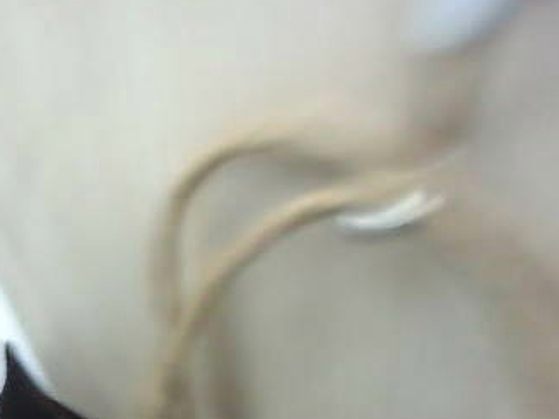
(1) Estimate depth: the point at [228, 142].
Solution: Estimated at 4.1 inches.
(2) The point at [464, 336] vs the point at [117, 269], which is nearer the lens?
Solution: The point at [464, 336] is nearer the lens.
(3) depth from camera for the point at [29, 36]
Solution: Close to 4.2 inches.
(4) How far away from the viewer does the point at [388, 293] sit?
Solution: 4.3 inches from the camera.
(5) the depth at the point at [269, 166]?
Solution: Maybe 4.1 inches.
